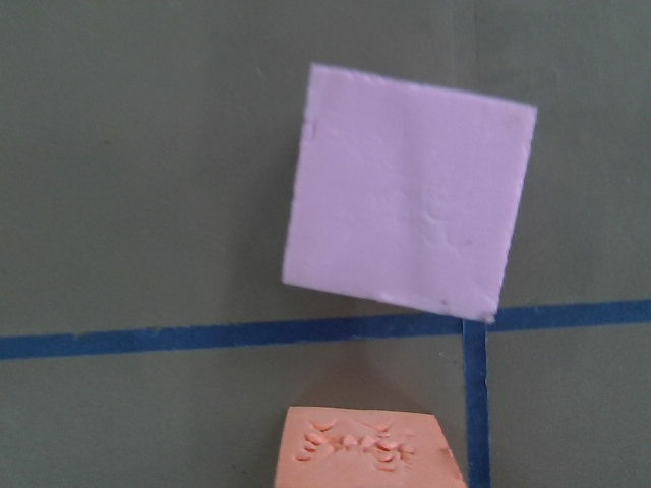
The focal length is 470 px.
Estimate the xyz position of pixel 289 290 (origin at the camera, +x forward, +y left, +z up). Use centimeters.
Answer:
(19.3, 1.5, -1.8)

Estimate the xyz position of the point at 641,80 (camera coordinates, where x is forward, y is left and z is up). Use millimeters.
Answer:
(186, -125, 66)

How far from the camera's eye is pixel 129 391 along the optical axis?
0.645ft

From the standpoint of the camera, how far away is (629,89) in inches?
7.35

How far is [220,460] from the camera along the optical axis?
0.198 m

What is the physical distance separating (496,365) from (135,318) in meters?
0.150

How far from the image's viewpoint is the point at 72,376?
0.197 metres

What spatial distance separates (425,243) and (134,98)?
13.4 centimetres

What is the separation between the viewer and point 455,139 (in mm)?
129

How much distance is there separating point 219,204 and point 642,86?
0.176m

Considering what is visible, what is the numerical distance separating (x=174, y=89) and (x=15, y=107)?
0.066 meters

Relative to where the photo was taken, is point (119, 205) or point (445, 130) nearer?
point (445, 130)

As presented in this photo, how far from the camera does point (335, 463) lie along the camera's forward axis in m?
0.150

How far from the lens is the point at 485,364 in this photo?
0.634 ft

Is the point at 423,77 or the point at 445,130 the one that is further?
the point at 423,77

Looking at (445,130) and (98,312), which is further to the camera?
(98,312)

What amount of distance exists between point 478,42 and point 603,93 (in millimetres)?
54

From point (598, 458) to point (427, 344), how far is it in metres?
0.088

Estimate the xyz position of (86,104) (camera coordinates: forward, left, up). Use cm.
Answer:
(19.1, 9.7, 5.8)

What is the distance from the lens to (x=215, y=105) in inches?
7.49

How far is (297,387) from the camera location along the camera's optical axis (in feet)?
0.640
